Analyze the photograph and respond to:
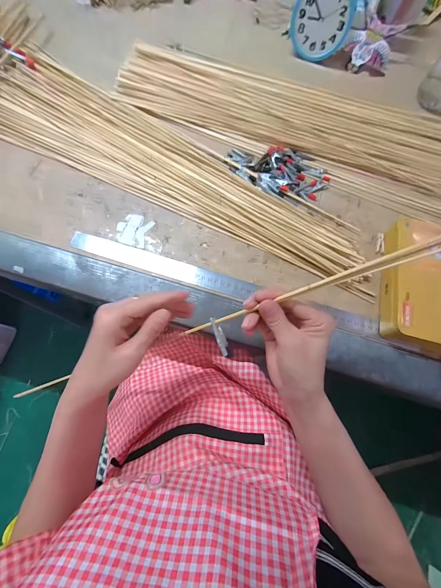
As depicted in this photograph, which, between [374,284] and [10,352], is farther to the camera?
[10,352]

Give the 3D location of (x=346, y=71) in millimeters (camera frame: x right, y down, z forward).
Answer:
(277, -488, 544)

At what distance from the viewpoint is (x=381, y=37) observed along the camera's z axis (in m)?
0.52

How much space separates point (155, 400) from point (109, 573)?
0.20 meters

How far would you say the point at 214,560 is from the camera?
0.18 metres

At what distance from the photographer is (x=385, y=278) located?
366 millimetres

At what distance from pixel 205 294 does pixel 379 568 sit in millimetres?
359

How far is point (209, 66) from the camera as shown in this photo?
474 mm

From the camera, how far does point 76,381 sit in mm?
244

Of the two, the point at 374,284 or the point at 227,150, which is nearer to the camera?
the point at 374,284

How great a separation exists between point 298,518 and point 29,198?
1.800 ft

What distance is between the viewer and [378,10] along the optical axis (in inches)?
21.27

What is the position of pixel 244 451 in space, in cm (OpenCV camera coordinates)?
(3.1, 20.6, 32.5)

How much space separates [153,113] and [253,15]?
40.4cm

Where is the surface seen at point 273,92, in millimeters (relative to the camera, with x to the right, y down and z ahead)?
(96, -366, 451)

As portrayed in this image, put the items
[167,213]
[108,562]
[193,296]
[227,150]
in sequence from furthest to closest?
[227,150] → [167,213] → [193,296] → [108,562]

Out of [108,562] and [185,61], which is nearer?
[108,562]

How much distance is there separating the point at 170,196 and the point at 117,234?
10.5 cm

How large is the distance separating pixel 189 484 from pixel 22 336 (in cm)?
102.5

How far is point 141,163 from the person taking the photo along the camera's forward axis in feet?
1.37

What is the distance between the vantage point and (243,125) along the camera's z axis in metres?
0.46

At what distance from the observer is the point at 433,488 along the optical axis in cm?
101.9

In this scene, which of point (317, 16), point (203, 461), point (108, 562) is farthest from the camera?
point (317, 16)
